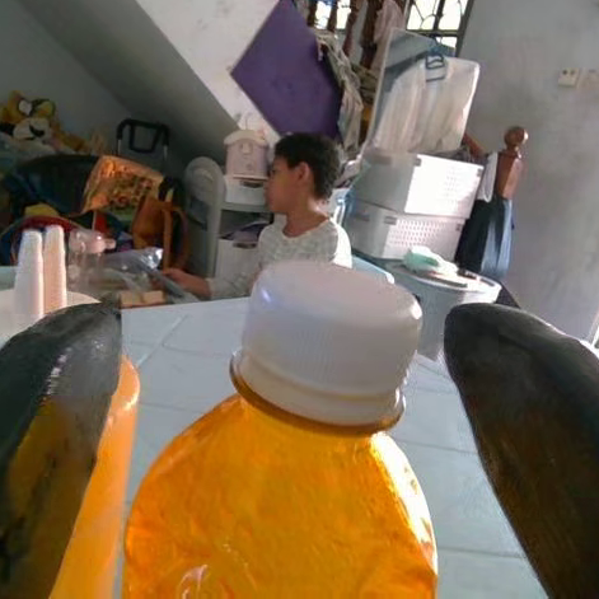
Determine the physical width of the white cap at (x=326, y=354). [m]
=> Something like 0.027 m.
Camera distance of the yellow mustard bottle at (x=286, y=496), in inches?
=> Maybe 3.4 in.
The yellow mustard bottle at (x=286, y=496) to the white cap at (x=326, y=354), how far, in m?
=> It comes to 0.027 m.
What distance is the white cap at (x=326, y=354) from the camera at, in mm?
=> Depth: 77 mm.
